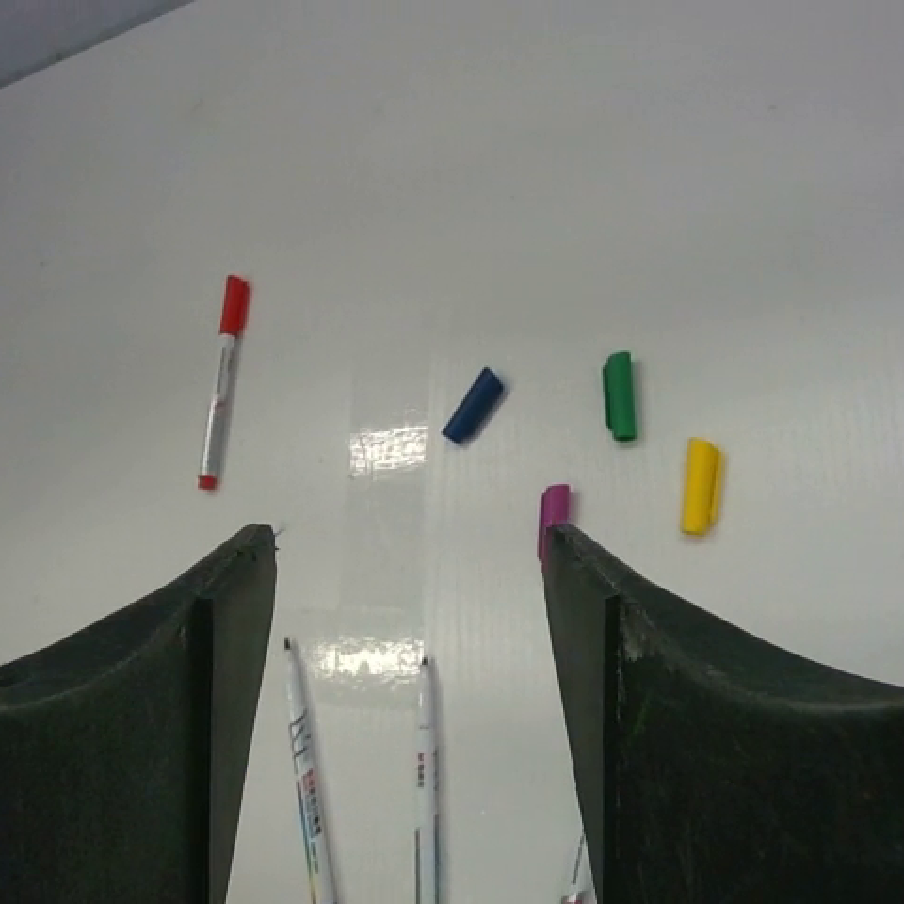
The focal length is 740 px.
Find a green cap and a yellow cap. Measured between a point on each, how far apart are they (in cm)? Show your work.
Green cap: pixel (618, 394), depth ≈ 34.5 cm
Yellow cap: pixel (701, 483), depth ≈ 31.9 cm
Gap in the image plane ≈ 5.0 cm
Depth gap = 34.5 - 31.9 = 2.6 cm
Straight-line distance = √(gap in the image plane² + depth gap²) = √(5.0² + 2.6²) = 5.6 cm
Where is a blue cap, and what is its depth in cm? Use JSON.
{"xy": [475, 403], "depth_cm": 37.8}
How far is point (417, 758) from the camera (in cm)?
34.6
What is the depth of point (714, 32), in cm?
38.4
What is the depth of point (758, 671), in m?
0.076
